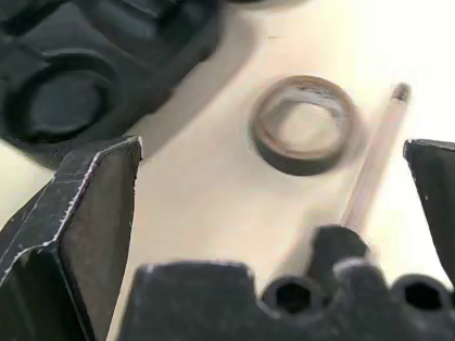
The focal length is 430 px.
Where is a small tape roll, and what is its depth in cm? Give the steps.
Position in the image: (292, 159)
Endpoints: (259, 103), (346, 147)
Size in pixels = sqrt((346 - 259)**2 + (147 - 103)**2) = 97 px
True size ~ 4.8 cm
Depth = focal length * true size / size in pixels = 430 * 4.8 / 97 = 21.3 cm
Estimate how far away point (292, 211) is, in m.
0.199
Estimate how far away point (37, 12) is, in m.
0.253
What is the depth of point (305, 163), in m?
0.205
